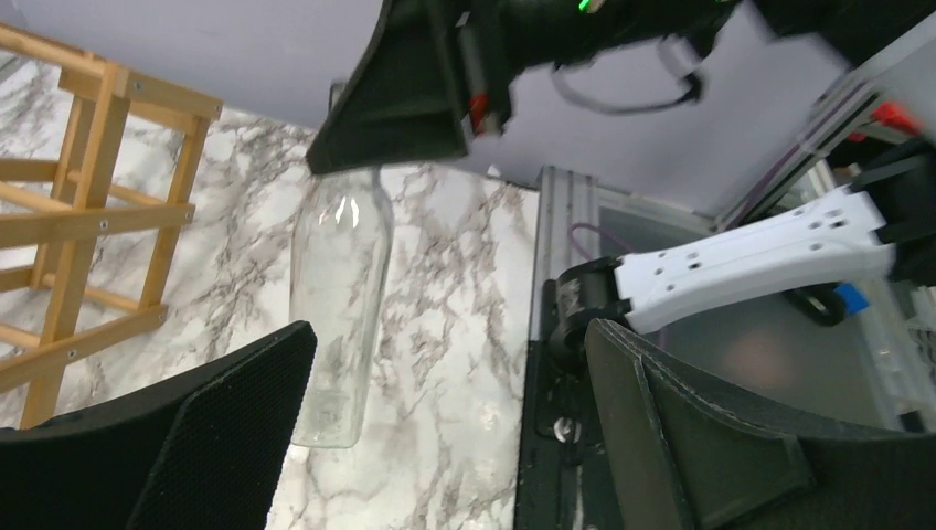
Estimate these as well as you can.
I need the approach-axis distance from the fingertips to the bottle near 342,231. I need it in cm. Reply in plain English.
8.9 centimeters in the pointing direction.
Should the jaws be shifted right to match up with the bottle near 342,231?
Nope.
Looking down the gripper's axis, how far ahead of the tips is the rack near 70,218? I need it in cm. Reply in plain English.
Approx. 15.2 centimeters.
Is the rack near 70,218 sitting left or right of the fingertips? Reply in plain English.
Should be left.
